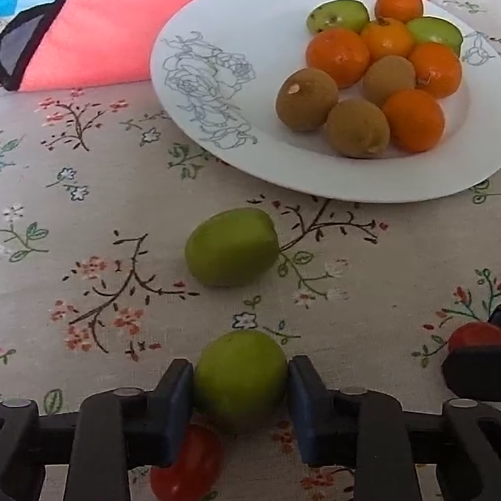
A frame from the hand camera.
Query: which direction does the small red tomato at (474, 332) need to be dragged to reach the green fruit at (230, 249), right or left?
Result: left
Query: Moving the white plate at (223, 57) horizontally to reach the small red tomato at (474, 332): right or left?
Result: right
Query: The small red tomato at (474, 332) is the goal: which vertical direction on screen gets the green fruit at (230, 249) there?
Result: down
Query: Would getting the small red tomato at (474, 332) to the white plate at (223, 57) involve moving it closer to the camera or farther from the camera?
Result: farther
Query: Is the green fruit at (230, 249) too wide to fit between gripper fingers that open to 6.6 centimetres? Reply YES or NO.
Result: NO
